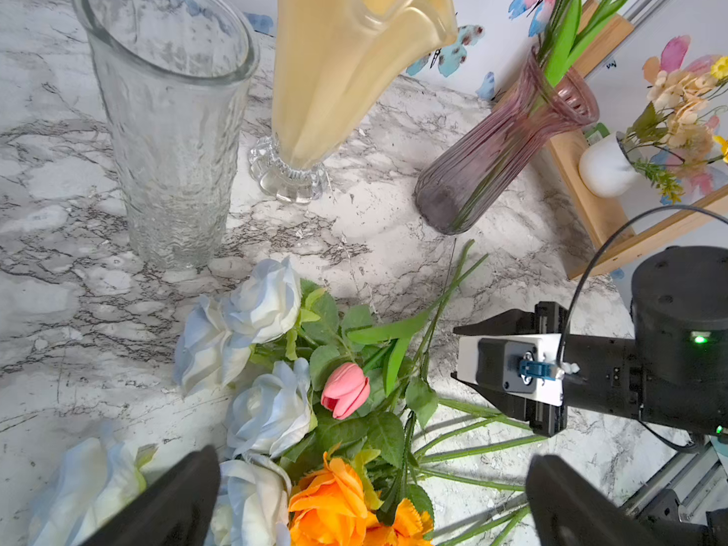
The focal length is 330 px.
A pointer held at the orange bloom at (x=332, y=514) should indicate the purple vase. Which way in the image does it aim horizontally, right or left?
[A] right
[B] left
[A]
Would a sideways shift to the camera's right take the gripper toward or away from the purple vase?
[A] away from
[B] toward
[B]
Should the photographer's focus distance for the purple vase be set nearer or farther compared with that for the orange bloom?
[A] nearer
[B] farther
[B]
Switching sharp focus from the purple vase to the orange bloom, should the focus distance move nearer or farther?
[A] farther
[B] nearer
[B]
